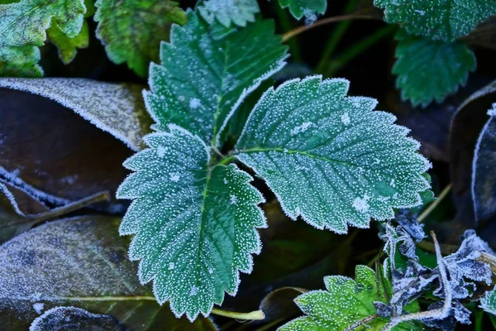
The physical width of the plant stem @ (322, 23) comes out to 0.2 cm.
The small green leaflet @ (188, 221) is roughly 4.5 cm across.
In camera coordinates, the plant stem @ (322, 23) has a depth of 30.7 cm.
